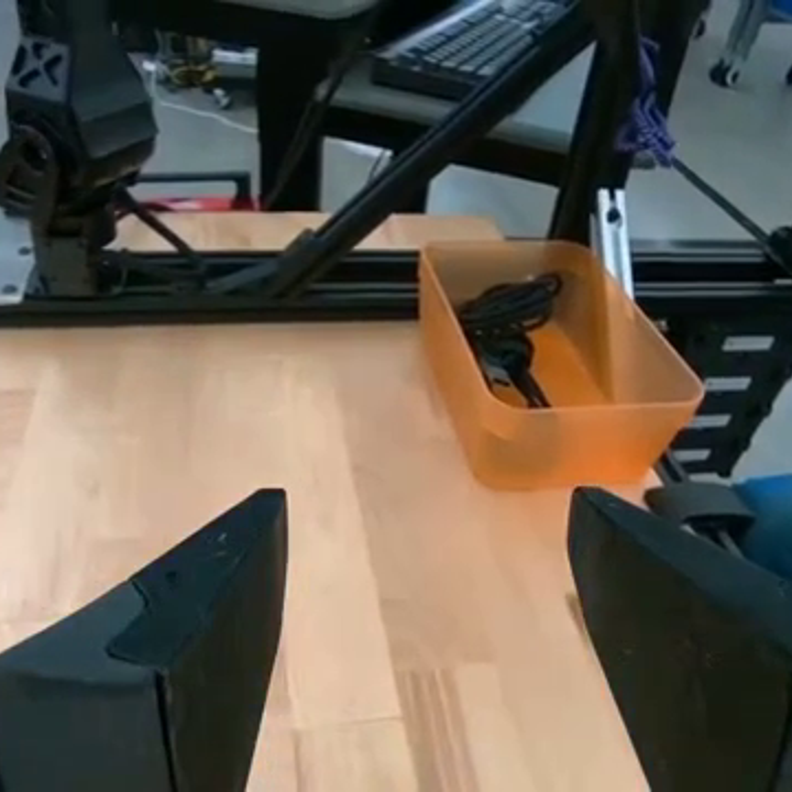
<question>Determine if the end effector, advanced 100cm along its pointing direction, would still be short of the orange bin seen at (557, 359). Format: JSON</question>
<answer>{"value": false}</answer>
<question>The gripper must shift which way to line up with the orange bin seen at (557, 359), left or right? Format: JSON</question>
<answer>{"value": "right"}</answer>
